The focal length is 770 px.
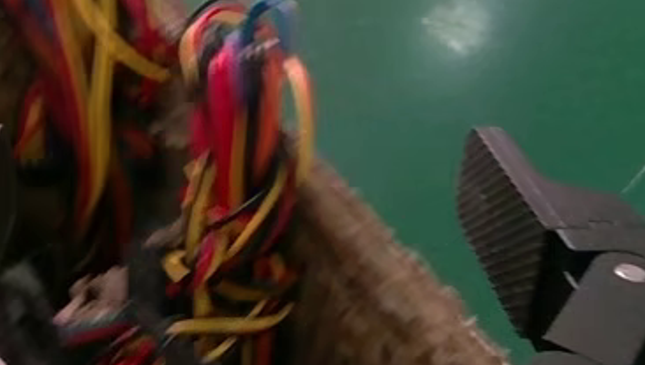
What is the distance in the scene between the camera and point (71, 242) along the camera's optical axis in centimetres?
24.5

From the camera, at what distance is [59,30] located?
20.5 centimetres

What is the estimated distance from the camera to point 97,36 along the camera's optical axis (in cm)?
20.1

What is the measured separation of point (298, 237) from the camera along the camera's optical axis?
0.202 metres

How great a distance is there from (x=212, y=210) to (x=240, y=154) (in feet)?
0.056

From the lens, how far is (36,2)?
0.205 metres

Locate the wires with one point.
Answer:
(138, 120)

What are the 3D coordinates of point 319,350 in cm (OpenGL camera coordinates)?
(-0.2, -4.5, -21.5)

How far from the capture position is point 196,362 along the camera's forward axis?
0.198m

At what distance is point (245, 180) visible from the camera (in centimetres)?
19.2

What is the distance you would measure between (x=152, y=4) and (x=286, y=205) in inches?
2.67

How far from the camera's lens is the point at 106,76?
212 millimetres

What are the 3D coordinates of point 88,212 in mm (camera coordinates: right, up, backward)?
(-73, -10, -234)
